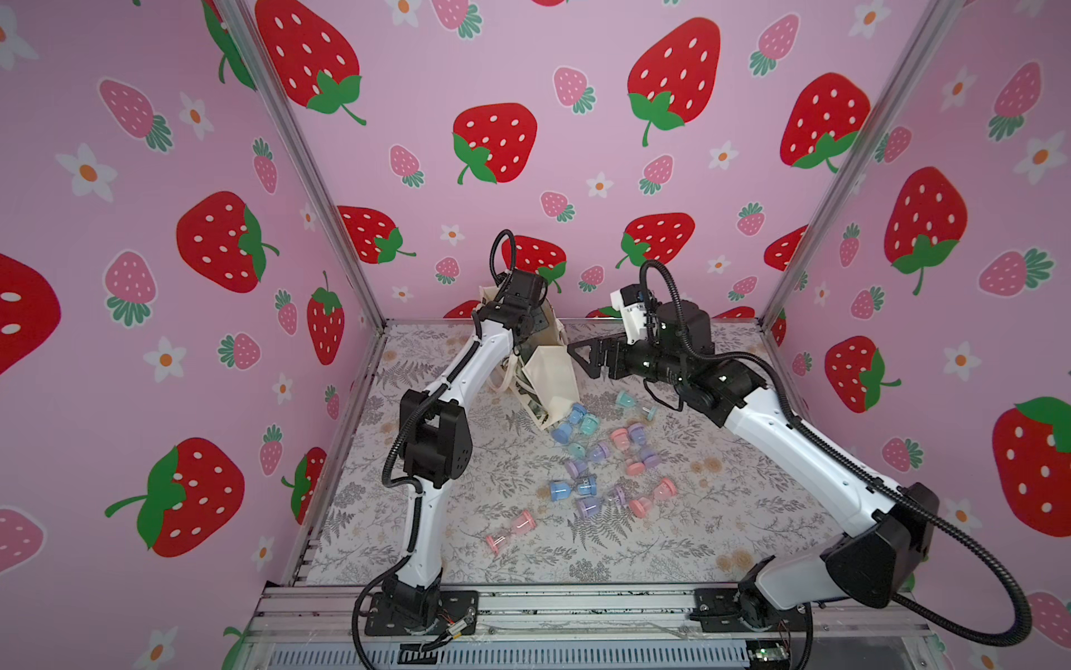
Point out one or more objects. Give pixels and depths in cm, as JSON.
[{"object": "lilac hourglass", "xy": [588, 507], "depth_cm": 84.7}, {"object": "teal hourglass", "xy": [650, 415], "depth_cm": 99.6}, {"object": "blue hourglass near bag", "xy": [577, 412], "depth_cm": 101.0}]
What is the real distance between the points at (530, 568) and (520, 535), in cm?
6.4
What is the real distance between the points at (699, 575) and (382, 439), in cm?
76.2
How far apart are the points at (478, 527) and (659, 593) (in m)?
0.38
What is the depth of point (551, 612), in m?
0.77
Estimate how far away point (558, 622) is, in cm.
74.9
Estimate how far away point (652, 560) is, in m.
0.82
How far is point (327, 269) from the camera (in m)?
1.00
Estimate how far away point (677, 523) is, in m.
0.86
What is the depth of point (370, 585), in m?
0.67
